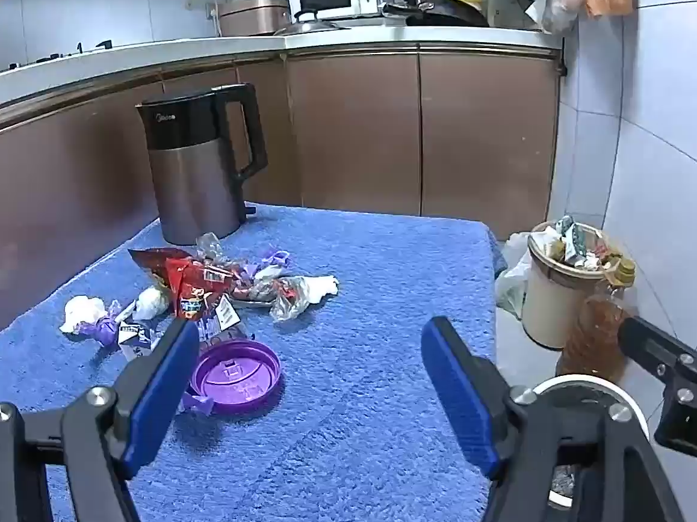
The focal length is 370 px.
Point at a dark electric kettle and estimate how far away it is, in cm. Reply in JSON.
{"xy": [197, 182], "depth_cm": 55.7}
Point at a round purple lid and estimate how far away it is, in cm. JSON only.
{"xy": [237, 374], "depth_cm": 32.0}
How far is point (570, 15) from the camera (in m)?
0.640
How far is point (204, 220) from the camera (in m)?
0.581
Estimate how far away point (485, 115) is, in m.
1.025
